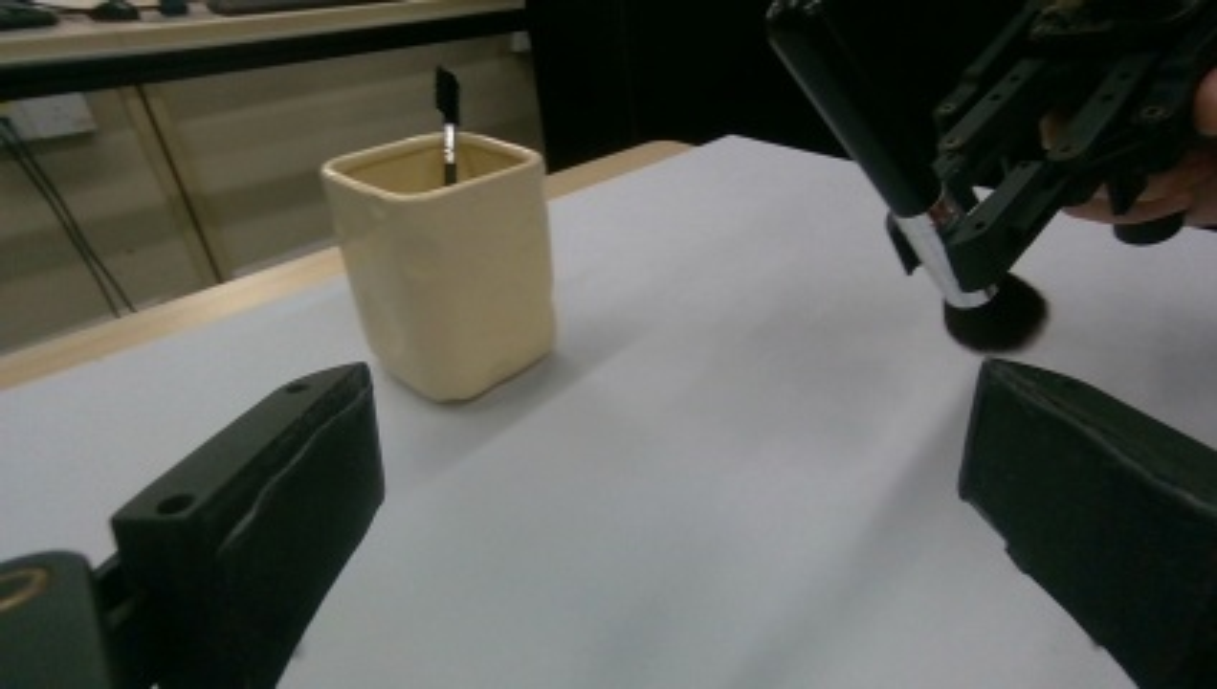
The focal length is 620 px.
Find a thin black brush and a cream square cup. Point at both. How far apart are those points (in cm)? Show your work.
Thin black brush: pixel (449, 107), depth: about 31.3 cm
Cream square cup: pixel (446, 274), depth: about 26.2 cm
Gap across the image: about 9.1 cm
Depth gap = 31.3 - 26.2 = 5.1 cm
Total distance = sqrt(gap across the image^2 + depth gap^2) = sqrt(9.1^2 + 5.1^2) = 10.4 cm
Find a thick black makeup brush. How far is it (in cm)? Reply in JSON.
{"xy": [859, 116], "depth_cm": 16.9}
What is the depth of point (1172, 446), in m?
0.067
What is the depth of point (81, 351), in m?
0.392
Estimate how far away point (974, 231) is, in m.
0.192
